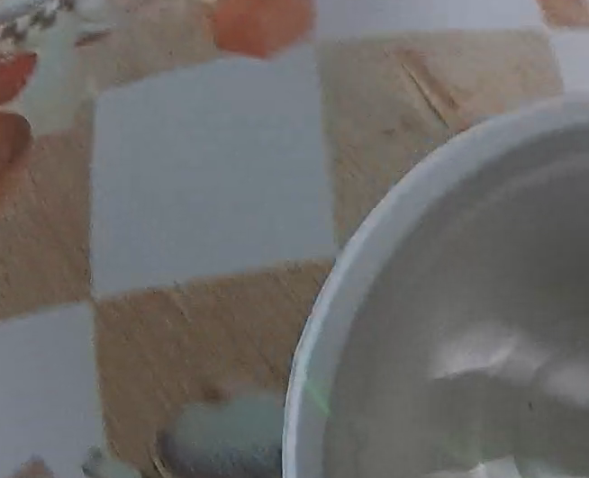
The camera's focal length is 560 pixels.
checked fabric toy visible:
No
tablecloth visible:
Yes
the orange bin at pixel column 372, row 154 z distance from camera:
Orange bin not found
